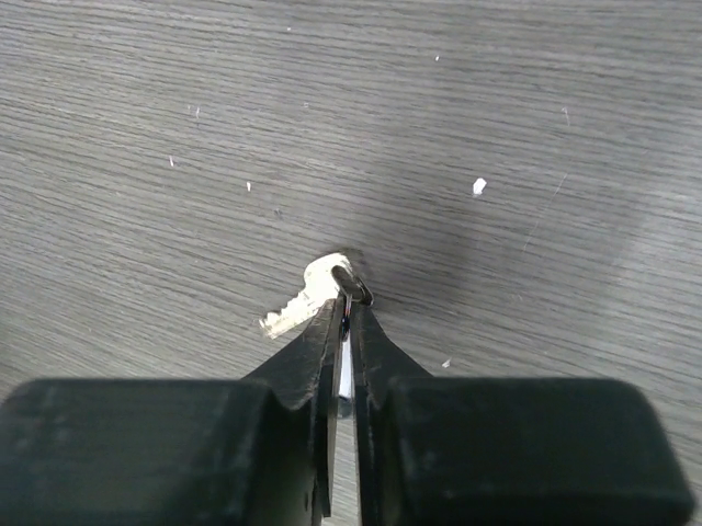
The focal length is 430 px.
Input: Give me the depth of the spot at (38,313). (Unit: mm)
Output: 216
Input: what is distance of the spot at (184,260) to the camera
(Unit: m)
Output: 0.174
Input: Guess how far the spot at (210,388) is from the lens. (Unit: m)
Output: 0.035
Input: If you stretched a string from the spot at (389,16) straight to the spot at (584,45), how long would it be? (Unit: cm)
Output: 5.3
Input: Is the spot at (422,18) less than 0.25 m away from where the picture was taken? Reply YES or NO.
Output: YES
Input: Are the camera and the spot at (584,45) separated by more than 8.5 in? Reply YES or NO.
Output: NO
